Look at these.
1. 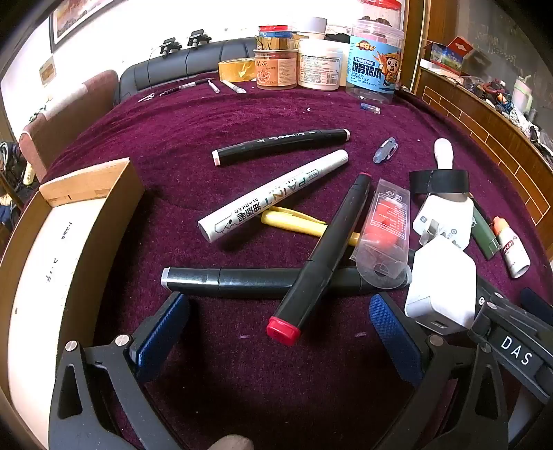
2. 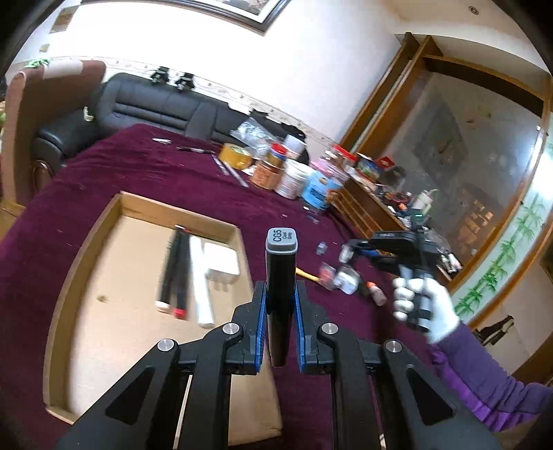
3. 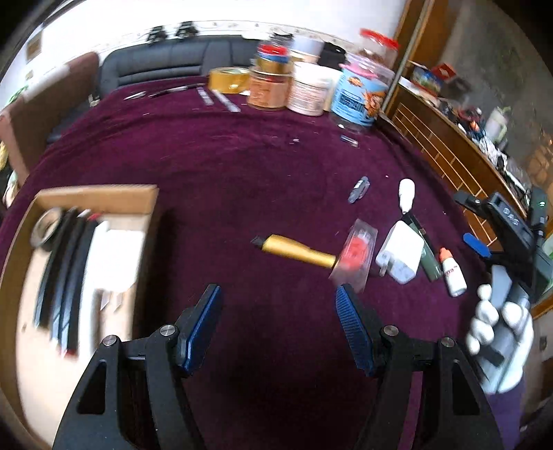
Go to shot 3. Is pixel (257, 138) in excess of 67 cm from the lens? Nope.
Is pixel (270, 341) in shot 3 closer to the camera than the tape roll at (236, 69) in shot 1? Yep.
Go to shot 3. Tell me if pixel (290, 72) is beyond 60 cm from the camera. Nope.
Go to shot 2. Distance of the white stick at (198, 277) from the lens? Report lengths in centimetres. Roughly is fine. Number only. 25
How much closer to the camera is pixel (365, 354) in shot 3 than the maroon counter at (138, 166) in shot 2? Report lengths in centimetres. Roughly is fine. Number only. 30
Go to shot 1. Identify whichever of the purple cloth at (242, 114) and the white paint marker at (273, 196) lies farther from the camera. purple cloth
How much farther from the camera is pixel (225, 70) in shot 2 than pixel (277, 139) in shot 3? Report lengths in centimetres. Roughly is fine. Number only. 92
